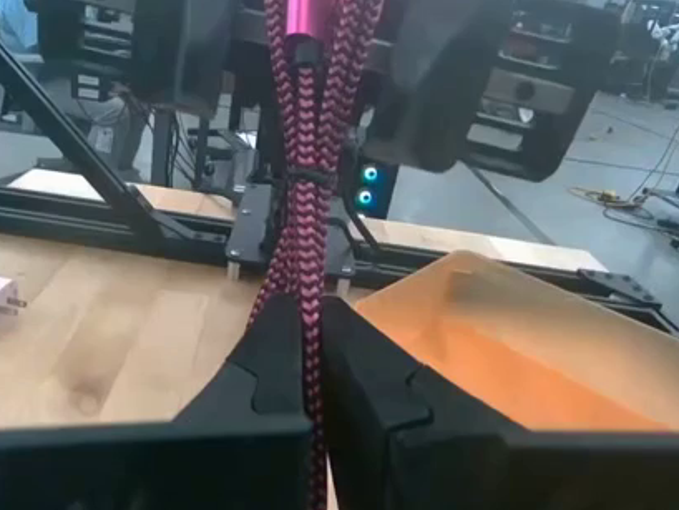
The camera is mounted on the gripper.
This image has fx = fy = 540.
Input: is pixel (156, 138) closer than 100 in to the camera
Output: yes
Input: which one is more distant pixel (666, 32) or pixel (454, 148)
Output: pixel (666, 32)
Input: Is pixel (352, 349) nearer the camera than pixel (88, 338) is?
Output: yes
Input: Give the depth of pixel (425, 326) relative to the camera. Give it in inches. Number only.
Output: 19.3
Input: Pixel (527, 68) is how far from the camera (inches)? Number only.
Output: 7.1
